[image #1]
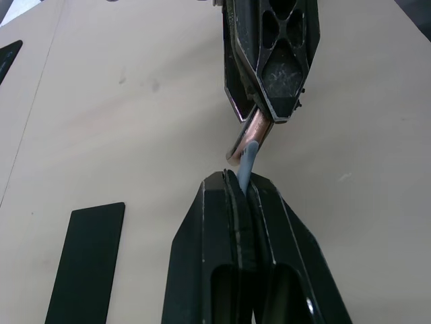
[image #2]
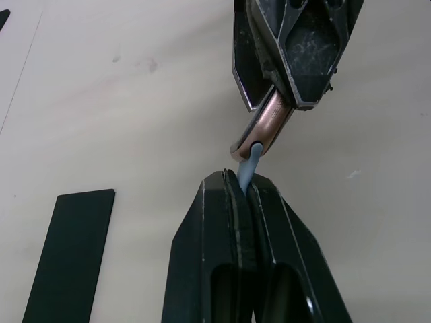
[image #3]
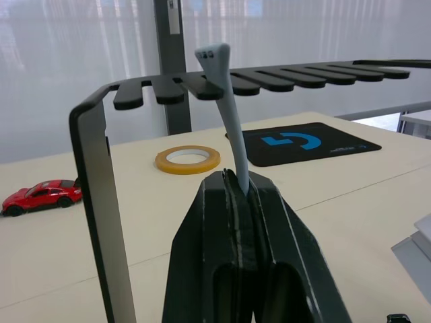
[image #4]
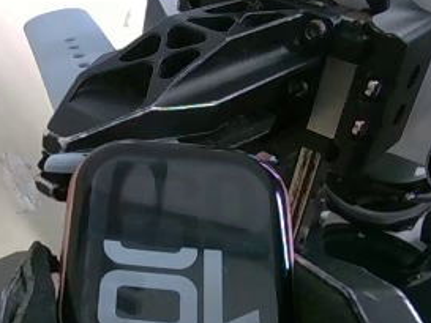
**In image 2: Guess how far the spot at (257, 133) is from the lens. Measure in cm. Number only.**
7.9

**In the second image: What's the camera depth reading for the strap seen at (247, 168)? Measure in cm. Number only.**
8.1

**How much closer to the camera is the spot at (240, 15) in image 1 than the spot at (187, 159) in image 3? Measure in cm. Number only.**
40.5

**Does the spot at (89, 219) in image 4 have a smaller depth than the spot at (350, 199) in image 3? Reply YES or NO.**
YES

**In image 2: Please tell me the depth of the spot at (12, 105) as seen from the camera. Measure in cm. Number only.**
33.4

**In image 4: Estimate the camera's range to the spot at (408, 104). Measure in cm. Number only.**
16.0

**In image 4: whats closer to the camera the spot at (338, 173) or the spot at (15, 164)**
spot at (338, 173)

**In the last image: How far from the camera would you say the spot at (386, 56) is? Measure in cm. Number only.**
14.4

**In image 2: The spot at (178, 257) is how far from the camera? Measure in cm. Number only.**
6.0

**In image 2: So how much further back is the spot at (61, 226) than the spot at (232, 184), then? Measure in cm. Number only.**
13.7

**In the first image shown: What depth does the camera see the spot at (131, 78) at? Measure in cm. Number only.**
31.4

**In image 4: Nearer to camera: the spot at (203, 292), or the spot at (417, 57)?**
spot at (203, 292)

